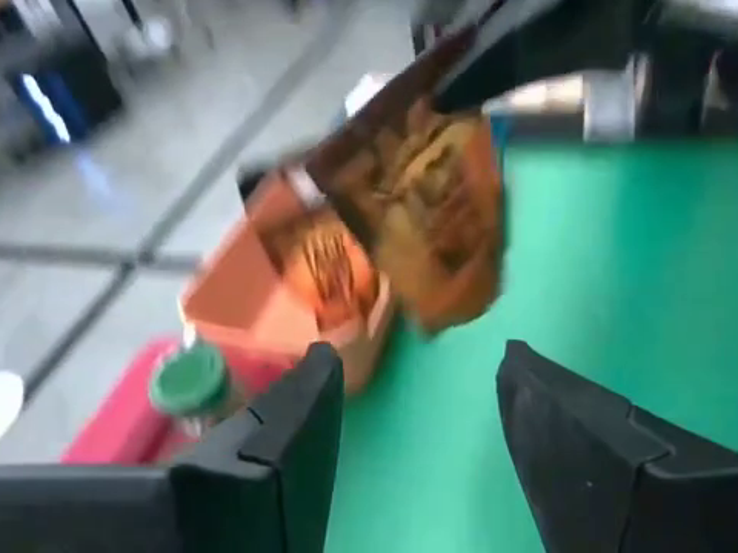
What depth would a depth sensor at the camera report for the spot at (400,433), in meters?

0.35 m

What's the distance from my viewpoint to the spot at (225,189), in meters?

2.38 m

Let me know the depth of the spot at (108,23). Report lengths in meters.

4.31 m

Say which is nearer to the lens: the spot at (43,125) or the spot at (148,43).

the spot at (43,125)

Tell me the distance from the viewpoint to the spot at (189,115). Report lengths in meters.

3.11 m

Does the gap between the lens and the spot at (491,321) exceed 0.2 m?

yes

